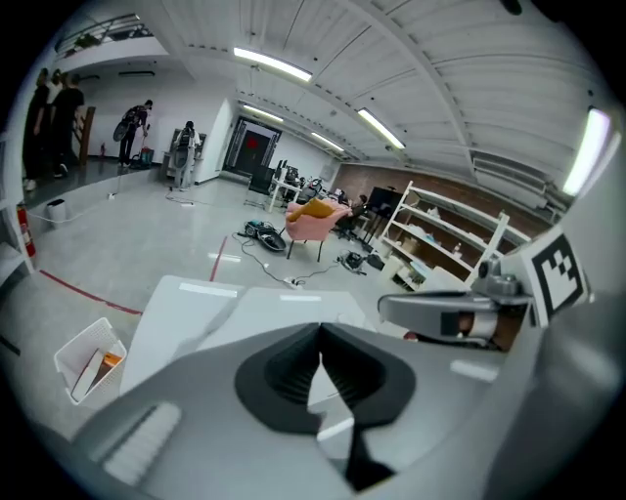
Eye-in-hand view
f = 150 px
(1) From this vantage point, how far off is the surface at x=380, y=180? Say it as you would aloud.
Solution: Four hundred twenty-nine centimetres
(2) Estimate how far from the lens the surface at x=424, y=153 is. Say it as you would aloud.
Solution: Two hundred sixty-nine centimetres
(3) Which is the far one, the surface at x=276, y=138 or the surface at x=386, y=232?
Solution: The surface at x=276, y=138
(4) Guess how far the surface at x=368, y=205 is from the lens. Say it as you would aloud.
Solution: Four hundred two centimetres
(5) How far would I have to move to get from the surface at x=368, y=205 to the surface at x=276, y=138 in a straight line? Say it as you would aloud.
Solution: Four hundred forty-four centimetres
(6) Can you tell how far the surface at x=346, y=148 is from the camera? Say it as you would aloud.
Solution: Four hundred sixty centimetres
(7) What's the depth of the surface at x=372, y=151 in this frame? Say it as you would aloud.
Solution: Four hundred thirty-one centimetres
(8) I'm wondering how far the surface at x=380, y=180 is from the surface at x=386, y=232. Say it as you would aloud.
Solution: Two hundred fifteen centimetres
